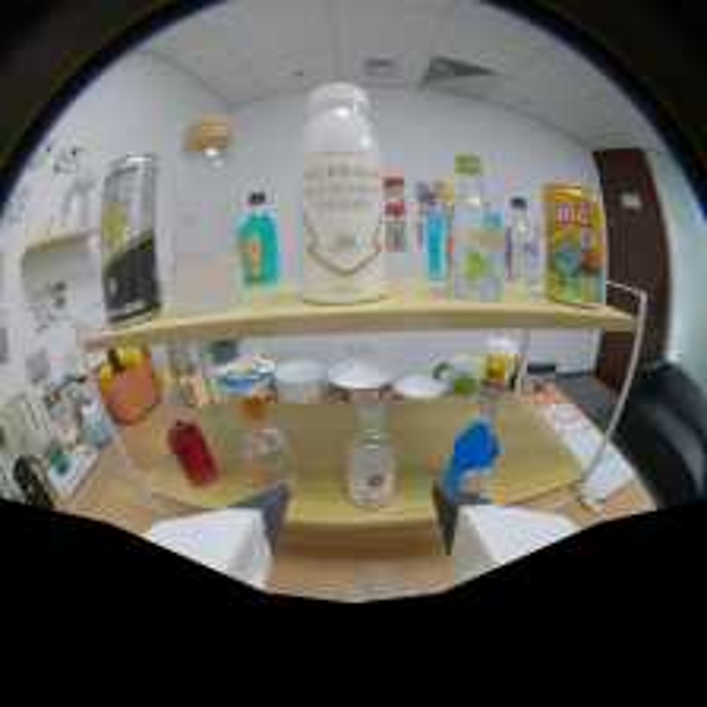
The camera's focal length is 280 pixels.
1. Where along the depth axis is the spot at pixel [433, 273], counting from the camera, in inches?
Estimated at 9.8in.
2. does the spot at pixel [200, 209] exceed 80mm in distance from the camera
yep
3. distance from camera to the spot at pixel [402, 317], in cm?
Roughly 13.4cm from the viewpoint.
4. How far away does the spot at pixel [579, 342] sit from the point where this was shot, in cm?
Somewhere near 202.0cm.
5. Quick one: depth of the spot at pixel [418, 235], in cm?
It's roughly 177.4cm from the lens.
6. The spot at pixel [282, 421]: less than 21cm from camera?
nope
